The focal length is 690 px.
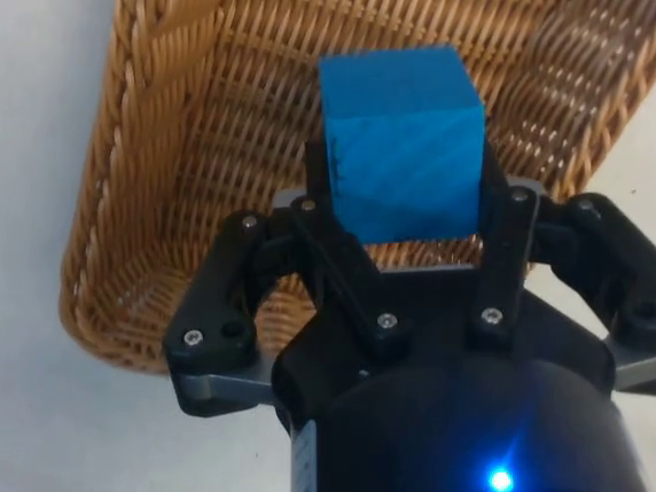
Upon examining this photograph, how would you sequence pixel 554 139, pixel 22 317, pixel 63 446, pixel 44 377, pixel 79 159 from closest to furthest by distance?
pixel 554 139, pixel 79 159, pixel 22 317, pixel 44 377, pixel 63 446

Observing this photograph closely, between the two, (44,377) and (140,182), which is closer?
(140,182)

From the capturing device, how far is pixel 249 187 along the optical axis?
33.2 centimetres

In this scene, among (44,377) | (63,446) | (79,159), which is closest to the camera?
(79,159)

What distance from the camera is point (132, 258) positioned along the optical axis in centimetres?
33.1

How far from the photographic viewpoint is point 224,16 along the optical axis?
285 mm

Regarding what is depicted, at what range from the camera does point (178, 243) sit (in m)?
0.348

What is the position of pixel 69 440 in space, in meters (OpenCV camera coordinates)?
(-0.171, 0.129, 0.457)

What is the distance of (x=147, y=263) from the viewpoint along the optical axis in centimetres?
34.4

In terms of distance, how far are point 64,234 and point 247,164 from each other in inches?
4.36

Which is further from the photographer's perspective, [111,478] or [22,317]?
[111,478]

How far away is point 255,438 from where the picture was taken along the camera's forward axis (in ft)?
1.520

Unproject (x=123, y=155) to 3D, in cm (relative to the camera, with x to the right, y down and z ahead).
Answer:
(-7.8, -3.5, 26.7)

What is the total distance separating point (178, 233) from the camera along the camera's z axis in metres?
0.343

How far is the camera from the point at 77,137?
329 mm

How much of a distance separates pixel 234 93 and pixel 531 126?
0.414 feet

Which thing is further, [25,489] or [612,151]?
[25,489]

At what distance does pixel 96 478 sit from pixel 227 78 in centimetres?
31.9

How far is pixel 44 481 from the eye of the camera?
0.481m

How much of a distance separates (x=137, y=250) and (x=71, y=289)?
3.8 centimetres

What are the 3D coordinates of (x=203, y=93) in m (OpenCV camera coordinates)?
(-0.054, -0.066, 0.302)

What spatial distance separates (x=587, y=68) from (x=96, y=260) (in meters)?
0.212

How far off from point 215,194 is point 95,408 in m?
0.193
